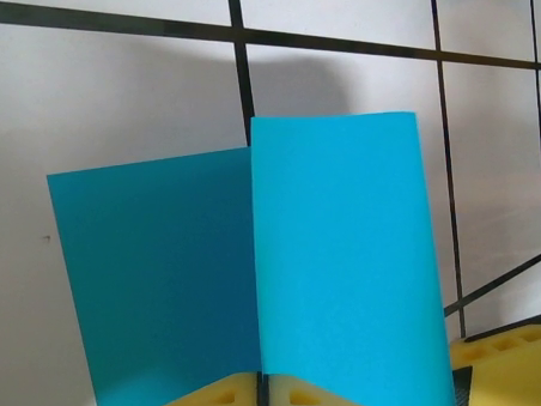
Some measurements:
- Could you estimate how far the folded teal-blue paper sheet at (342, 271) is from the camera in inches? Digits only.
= 4.4
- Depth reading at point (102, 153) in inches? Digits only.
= 3.9
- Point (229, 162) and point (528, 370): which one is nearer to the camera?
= point (229, 162)
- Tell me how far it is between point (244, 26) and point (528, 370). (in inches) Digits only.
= 5.8
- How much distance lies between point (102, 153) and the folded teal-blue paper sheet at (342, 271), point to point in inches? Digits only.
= 2.4
